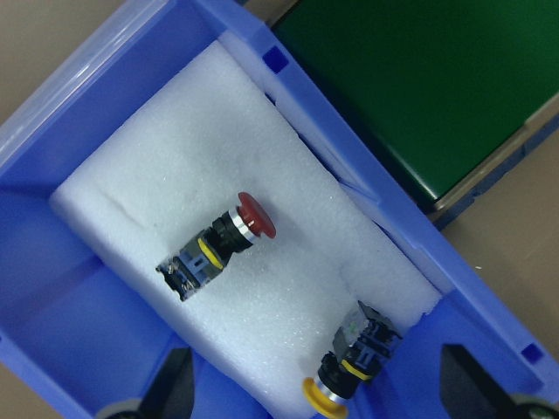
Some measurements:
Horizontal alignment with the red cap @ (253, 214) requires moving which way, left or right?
Aligning the TCP with the red cap @ (253, 214) requires a shift to the left.

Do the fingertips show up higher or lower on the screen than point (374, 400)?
The fingertips are higher in the picture.

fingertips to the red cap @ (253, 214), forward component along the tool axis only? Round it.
Ignoring sideways offset, the red cap @ (253, 214) is ahead of the fingertips along the gripper's axis by 11 cm.

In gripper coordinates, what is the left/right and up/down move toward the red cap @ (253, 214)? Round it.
To center the red cap @ (253, 214) on the tool axis, the gripper moves 3 cm to the left and 4 cm up.

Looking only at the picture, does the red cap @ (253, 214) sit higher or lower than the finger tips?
The red cap @ (253, 214) is higher in the picture.

